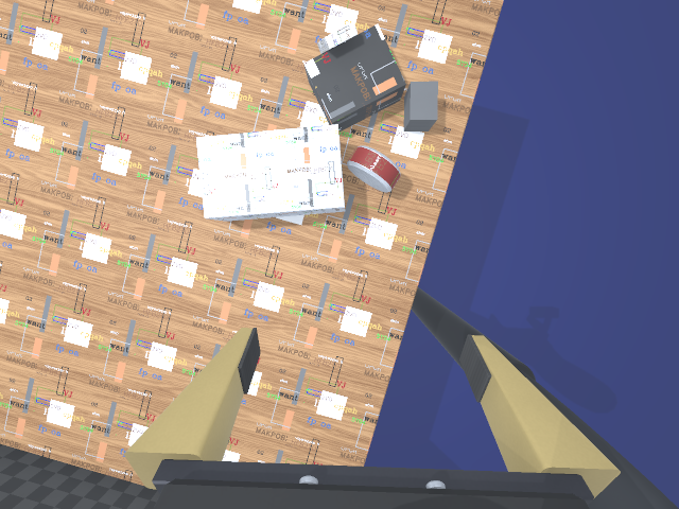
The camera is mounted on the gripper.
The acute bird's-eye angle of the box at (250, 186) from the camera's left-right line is 4 degrees.
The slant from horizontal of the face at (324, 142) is 0 degrees.
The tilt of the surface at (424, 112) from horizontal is 0 degrees.
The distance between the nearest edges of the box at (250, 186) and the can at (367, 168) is 1 centimetre.
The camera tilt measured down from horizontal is 86 degrees.
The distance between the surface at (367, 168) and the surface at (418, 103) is 14 centimetres.
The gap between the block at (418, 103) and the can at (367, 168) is 8 centimetres.
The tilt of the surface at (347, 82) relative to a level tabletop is 0 degrees.
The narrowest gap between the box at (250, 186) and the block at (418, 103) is 11 centimetres.
